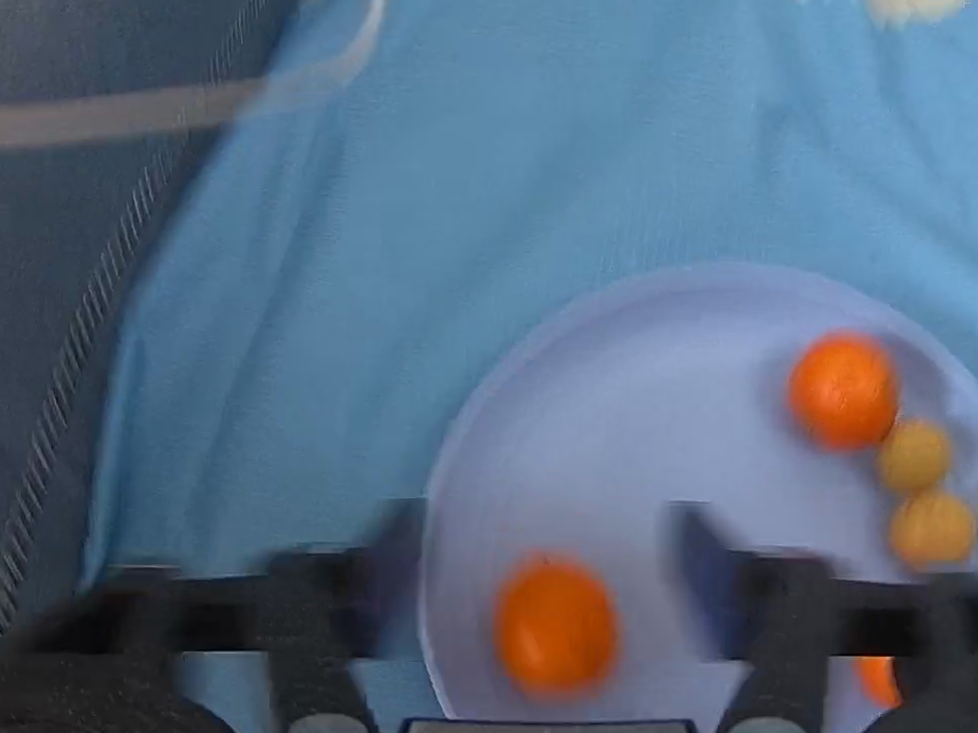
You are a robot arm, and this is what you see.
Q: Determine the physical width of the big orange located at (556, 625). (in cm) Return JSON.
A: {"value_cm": 3.2}
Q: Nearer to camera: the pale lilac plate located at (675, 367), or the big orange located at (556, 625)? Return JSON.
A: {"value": "big orange"}
